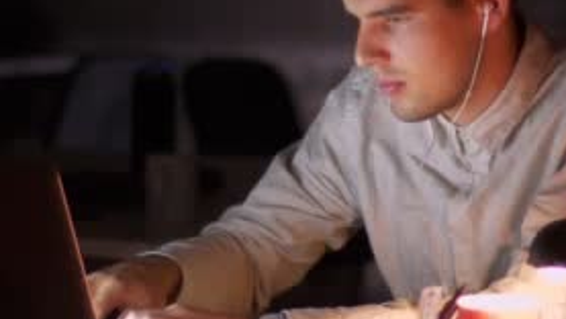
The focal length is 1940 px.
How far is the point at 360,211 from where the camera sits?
2968 millimetres

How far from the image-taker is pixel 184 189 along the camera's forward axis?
348 centimetres

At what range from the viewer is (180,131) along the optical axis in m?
7.09

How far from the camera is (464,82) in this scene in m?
2.68

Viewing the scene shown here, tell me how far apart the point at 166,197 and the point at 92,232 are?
16cm

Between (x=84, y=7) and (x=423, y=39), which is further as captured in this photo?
(x=84, y=7)

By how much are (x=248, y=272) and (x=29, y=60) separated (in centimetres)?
436

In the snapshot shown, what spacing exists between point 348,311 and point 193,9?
474cm

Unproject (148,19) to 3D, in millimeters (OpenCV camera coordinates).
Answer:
(-505, -524, 7244)

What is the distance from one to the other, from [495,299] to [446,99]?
49 centimetres

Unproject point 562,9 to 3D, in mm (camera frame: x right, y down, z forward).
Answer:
(935, -501, 6436)

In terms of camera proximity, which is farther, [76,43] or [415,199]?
[76,43]

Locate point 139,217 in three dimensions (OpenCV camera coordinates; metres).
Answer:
(-0.26, 0.11, 3.58)

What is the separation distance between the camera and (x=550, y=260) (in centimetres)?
203

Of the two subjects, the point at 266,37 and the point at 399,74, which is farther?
the point at 266,37

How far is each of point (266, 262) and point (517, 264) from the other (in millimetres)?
498

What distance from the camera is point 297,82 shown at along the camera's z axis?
271 inches

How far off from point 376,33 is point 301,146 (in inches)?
16.6

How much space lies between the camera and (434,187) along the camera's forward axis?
2797mm

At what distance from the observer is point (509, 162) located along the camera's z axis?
107 inches

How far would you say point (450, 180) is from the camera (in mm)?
2792
